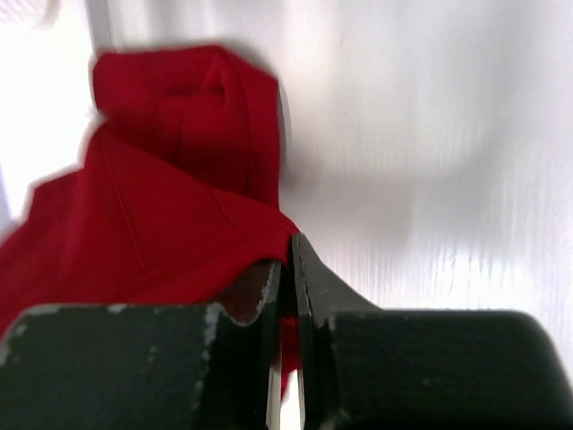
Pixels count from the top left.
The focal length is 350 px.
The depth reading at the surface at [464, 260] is 18.8 cm.
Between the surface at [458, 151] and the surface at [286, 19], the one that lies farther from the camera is the surface at [286, 19].
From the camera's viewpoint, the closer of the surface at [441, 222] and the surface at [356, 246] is the surface at [441, 222].
